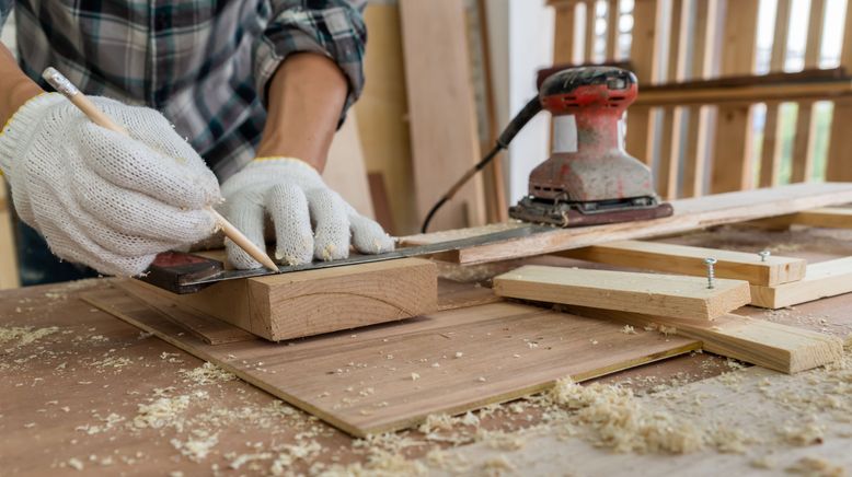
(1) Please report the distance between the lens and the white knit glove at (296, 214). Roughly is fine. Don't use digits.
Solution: Seventy-eight centimetres.
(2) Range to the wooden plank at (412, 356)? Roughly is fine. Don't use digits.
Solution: Seventy-one centimetres.
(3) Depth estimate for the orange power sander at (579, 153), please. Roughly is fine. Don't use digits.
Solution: Ninety-six centimetres.
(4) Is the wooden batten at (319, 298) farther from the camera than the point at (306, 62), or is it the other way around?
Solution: The point at (306, 62).
